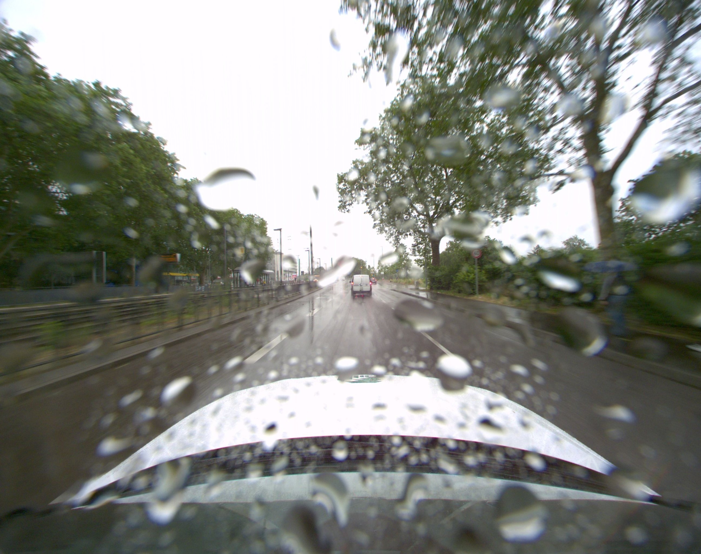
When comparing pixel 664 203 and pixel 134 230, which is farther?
pixel 134 230

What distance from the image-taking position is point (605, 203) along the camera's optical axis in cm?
797

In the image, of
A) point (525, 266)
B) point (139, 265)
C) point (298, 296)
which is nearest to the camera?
point (525, 266)

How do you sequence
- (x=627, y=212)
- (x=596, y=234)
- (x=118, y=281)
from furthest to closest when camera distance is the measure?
(x=118, y=281), (x=627, y=212), (x=596, y=234)

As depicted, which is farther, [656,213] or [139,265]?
[139,265]

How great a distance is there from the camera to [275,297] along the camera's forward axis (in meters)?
15.6

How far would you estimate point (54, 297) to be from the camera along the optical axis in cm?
1501

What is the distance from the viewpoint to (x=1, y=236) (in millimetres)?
22611

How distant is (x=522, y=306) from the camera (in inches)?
440

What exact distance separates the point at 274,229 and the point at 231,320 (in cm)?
982

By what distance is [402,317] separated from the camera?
389 inches

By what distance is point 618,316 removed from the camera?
607 centimetres

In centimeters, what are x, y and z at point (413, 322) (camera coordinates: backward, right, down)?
(-878, 195, 156)

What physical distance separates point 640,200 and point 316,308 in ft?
146

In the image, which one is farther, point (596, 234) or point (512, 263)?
point (512, 263)

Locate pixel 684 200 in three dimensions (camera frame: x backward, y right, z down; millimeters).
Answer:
(-27331, 34311, -7663)

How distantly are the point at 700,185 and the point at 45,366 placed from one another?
168ft

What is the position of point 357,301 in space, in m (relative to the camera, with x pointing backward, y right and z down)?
(-20.97, 0.16, 2.08)

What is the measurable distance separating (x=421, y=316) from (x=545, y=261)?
5.74 m

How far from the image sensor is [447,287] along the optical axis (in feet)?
71.3

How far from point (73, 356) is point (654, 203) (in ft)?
175

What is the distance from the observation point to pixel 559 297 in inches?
391

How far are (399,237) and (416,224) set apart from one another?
254 cm
